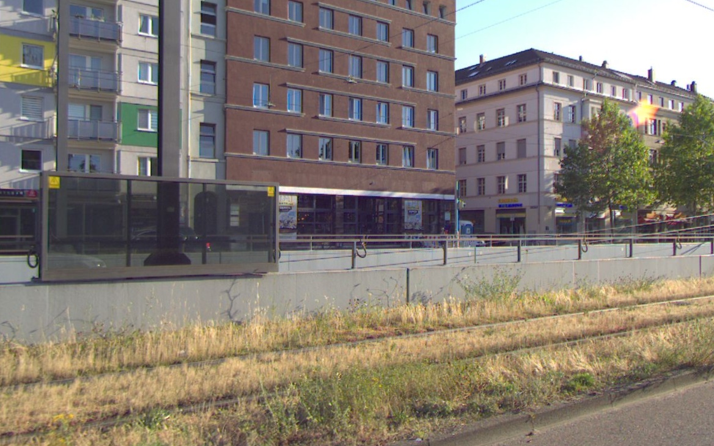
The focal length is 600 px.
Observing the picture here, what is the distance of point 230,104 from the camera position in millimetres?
39588

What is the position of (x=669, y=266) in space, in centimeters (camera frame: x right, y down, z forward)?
(778, 103, 1516)

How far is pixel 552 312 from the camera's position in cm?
928

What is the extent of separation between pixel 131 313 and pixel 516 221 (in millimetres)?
58337

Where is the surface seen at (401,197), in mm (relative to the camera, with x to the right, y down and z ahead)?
(3512, -1964, 48064)

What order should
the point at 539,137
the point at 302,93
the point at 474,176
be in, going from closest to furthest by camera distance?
the point at 302,93, the point at 539,137, the point at 474,176

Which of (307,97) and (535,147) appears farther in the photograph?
(535,147)

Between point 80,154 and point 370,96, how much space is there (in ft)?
69.2

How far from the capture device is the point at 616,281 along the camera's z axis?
12.5m

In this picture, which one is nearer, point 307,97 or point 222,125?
point 222,125

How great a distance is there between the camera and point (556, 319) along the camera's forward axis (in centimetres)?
849

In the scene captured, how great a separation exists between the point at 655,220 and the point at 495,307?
6933 centimetres

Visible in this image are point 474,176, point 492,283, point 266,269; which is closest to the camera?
point 266,269

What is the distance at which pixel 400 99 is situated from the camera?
158 feet

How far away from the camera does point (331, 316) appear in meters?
8.77

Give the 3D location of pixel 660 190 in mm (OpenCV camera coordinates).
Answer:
(29929, -3114, 59888)

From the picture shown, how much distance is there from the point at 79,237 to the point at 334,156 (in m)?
37.5

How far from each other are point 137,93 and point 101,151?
4.07 metres

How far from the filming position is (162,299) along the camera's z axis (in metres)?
7.69

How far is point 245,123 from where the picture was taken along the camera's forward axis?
4023cm

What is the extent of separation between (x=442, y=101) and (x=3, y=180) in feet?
109

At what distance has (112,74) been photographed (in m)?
34.5

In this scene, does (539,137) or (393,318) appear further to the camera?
(539,137)
